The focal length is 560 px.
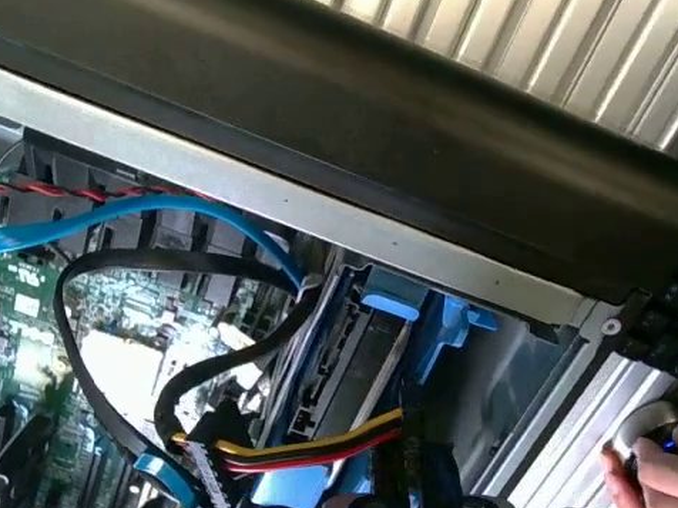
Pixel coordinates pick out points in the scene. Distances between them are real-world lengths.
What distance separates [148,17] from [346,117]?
4.7 centimetres

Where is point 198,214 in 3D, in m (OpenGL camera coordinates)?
(-0.052, 0.015, -0.210)

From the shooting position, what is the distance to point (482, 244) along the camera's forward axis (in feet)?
0.444

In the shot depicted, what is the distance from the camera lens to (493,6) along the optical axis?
0.266 m

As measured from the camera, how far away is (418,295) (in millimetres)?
156

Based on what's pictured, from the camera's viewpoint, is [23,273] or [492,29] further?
[23,273]

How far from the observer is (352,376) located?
0.176 meters

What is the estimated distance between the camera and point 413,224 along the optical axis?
13.5cm

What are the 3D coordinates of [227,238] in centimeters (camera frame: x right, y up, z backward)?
(-4.2, 0.6, -21.5)

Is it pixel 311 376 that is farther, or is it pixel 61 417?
pixel 61 417

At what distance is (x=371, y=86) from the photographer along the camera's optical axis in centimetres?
12.2

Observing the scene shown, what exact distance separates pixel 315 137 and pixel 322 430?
104 mm

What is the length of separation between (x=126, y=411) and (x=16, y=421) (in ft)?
0.243

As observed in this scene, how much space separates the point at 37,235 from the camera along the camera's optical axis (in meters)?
0.177

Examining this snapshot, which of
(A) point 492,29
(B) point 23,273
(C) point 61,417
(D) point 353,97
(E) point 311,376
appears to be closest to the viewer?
(D) point 353,97

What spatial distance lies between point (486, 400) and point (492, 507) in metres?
0.100

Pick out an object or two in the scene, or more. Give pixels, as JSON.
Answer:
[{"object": "thin blue ribbon cable", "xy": [151, 202]}]

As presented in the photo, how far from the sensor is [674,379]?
1.139ft
